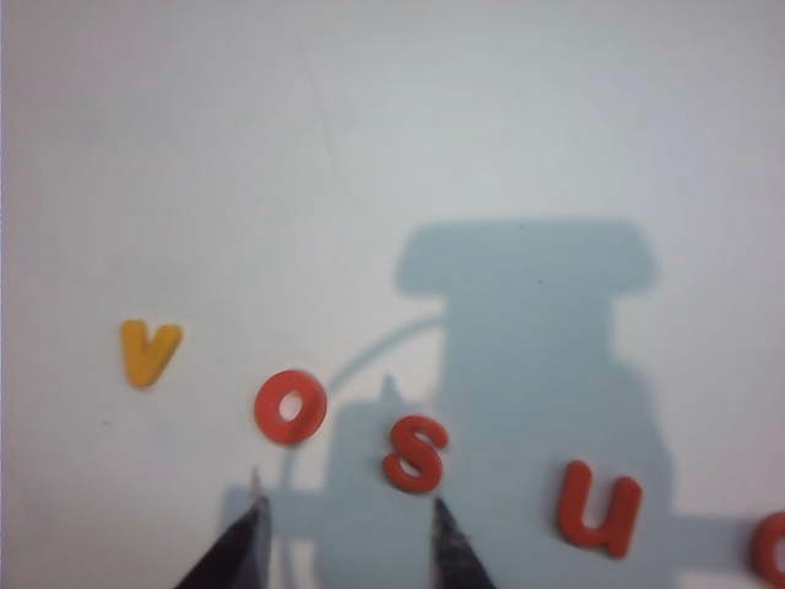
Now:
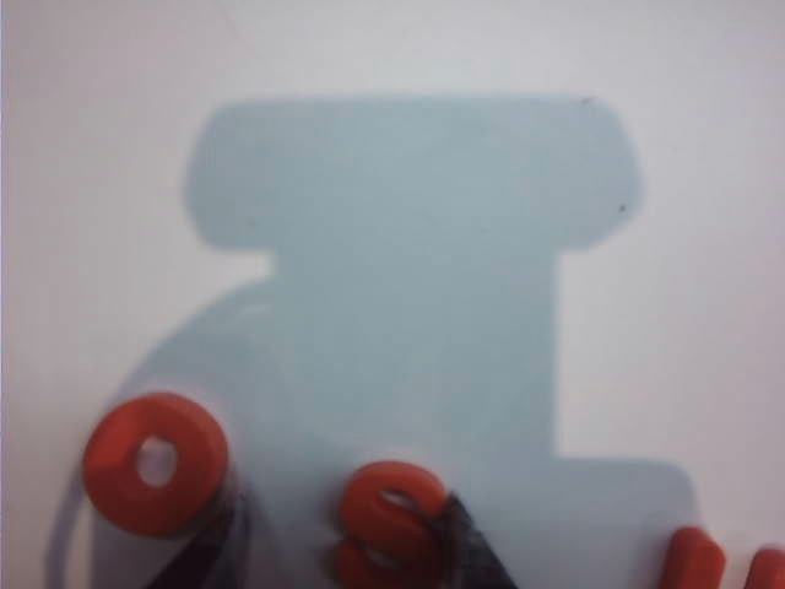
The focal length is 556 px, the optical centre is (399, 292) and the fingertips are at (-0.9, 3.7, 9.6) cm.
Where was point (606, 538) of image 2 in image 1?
[532, 463]
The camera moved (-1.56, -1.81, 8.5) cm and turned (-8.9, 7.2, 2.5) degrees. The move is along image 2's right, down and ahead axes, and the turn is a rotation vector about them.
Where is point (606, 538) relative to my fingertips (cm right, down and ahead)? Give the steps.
Match in image 1: (532, 463)
Lens distortion: small
With the camera's turn undone = (532, 463) rotated by (8.9, -7.2, -2.5) degrees = (462, 365)
Parallax in y = 365 - 538 = -173 px
Pixels from centre = 365 - 292 = 73 px
Depth = (focal length * move down - pixels from centre * move ahead) / parallax = (556 * (-1.81) - 73 * 8.5) / (-173) = (-1006.36 - 620.5) / (-173) = -1626.86 / (-173) = 9.4 cm
Right of the camera = (x - centre x) * depth / focal length = (606 - 399) * 9.4 / 556 = 3.5 cm
Down from the camera = (y - centre y) * depth / focal length = (538 - 292) * 9.4 / 556 = 4.2 cm
From the fingertips = (right, down, depth) - fingertips = (3.5, 4.2, 9.4) - (-0.9, 3.7, 9.6) = (4.4, 0.5, -0.2) cm
Would the fingertips close on that exact spot? maybe
